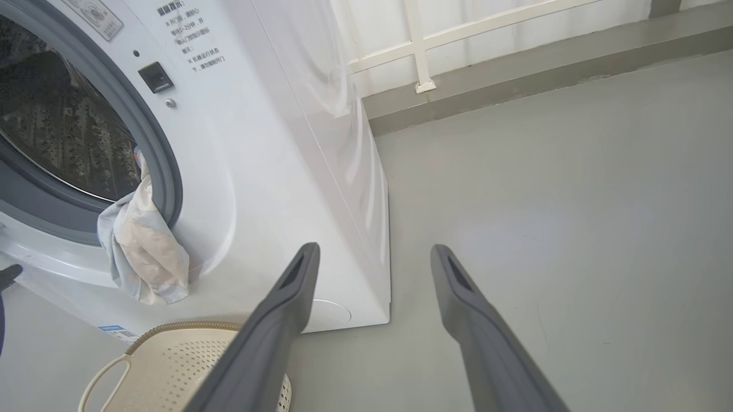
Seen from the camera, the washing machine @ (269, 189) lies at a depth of 28.1 cm.
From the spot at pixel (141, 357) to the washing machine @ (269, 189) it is 41.5 cm.
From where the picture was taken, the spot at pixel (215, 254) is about 36.1 cm away.
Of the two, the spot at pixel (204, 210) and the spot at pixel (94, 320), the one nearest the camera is the spot at pixel (204, 210).
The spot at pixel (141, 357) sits 44.9 cm from the camera.
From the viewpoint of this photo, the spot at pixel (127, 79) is 23.4 cm away.
